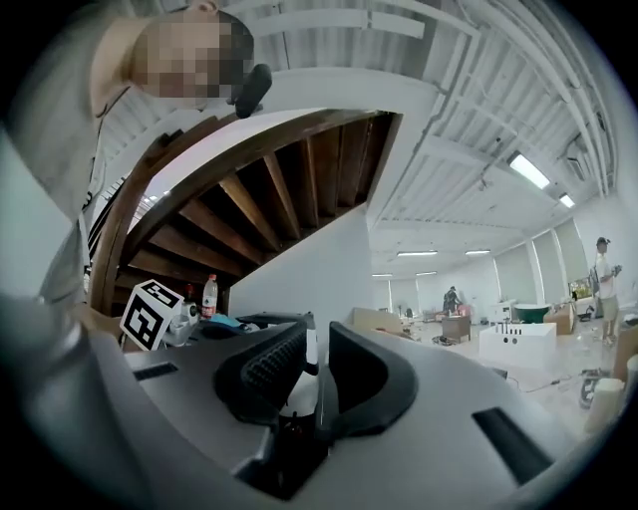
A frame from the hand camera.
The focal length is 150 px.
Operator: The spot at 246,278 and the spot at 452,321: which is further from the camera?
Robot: Farther: the spot at 452,321
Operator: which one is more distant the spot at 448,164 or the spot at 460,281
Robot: I think the spot at 460,281.
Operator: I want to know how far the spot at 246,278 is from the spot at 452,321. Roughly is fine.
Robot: About 5.4 meters, straight-line.
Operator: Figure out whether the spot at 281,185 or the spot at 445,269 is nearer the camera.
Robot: The spot at 281,185 is nearer.
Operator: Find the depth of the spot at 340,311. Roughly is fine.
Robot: 1.6 meters or so.
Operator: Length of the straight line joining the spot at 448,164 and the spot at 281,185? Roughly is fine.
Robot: The distance is about 1.9 meters.
